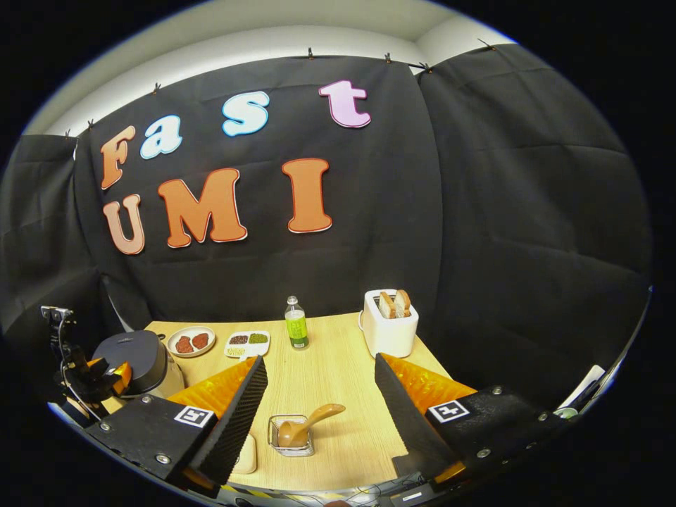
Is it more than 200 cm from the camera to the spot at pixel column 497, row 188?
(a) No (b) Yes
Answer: (a) No
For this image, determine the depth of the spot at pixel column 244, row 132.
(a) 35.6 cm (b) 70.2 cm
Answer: (b) 70.2 cm
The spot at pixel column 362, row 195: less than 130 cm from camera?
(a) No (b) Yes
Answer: (b) Yes
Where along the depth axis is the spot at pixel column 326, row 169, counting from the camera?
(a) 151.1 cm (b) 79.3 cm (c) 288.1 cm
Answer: (b) 79.3 cm
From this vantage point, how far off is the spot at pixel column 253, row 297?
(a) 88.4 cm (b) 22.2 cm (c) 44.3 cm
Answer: (a) 88.4 cm
